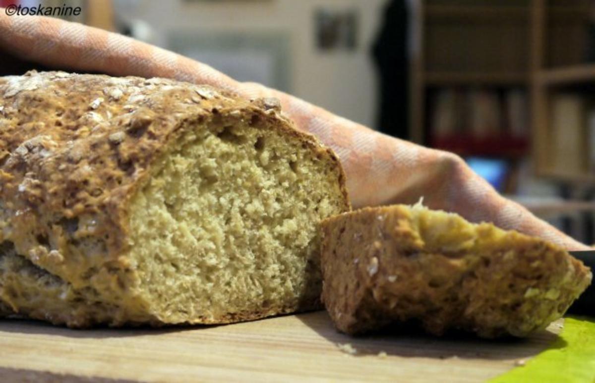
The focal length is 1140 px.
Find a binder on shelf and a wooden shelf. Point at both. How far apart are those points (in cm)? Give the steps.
Binder on shelf: pixel (567, 134), depth ≈ 397.1 cm
Wooden shelf: pixel (475, 78), depth ≈ 449.4 cm
Difference in the image plane ≈ 34.5 cm
Depth difference = 449.4 - 397.1 = 52.3 cm
Total distance = √(difference in the image plane² + depth difference²) = √(34.5² + 52.3²) = 62.7 cm
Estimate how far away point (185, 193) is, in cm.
208.2
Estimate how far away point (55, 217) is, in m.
2.05
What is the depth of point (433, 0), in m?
4.51
